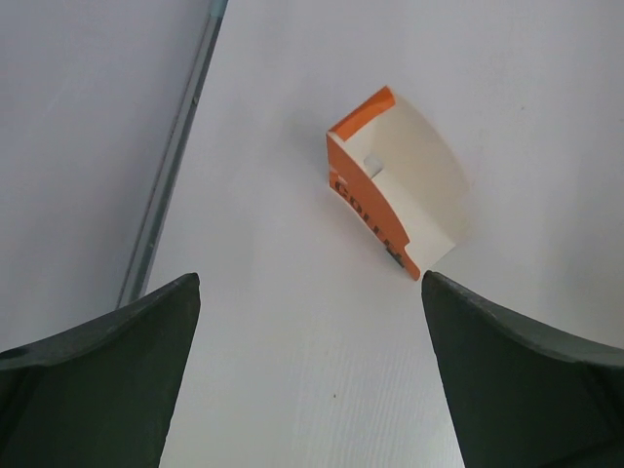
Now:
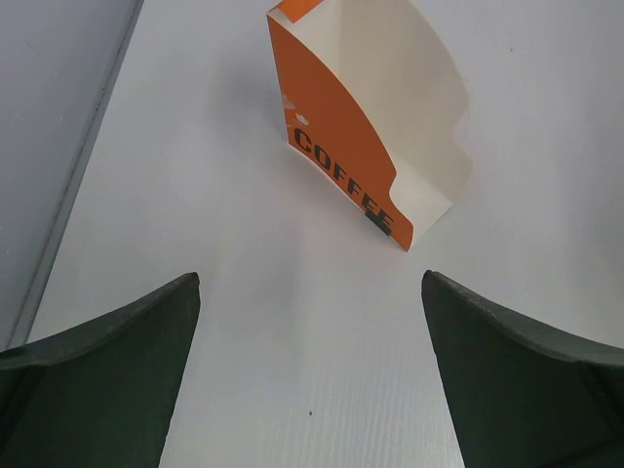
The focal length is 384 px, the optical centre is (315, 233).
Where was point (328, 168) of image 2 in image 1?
[359, 211]
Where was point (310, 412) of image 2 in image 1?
[335, 394]
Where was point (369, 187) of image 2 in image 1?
[389, 236]
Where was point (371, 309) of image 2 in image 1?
[385, 323]
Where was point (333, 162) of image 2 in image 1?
[364, 211]
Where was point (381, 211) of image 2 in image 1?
[398, 253]
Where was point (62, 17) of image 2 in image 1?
[156, 75]
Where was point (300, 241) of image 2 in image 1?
[335, 267]
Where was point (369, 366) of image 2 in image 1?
[379, 365]
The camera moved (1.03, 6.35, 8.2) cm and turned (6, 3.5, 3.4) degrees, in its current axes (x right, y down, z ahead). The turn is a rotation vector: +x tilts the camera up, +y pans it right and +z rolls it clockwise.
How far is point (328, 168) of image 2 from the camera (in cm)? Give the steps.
Match in image 1: (359, 211)
Lens distortion: small
With the camera's turn undone = (359, 211) rotated by (-6, -3.5, -3.4) degrees = (335, 249)
Shift in y = 249 − 168 = 81 px
Pixels from centre = 249 − 233 = 16 px
Depth = (focal length × move down − pixels from centre × move ahead) ÷ shift = (384 × 6.35 − 16 × 8.2) ÷ 81 = (2438.4 − 131.2) ÷ 81 = 2307.2 ÷ 81 = 28.5 cm
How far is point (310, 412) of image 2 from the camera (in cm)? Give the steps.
Match in image 1: (335, 394)
Lens distortion: small
With the camera's turn undone = (335, 394) rotated by (-6, -3.5, -3.4) degrees = (323, 442)
Shift in y = 442 − 412 = 30 px
Pixels from centre = 442 − 233 = 209 px
Depth = (focal length × move down − pixels from centre × move ahead) ÷ shift = (384 × 6.35 − 209 × 8.2) ÷ 30 = (2438.4 − 1713.8) ÷ 30 = 724.6 ÷ 30 = 24.2 cm
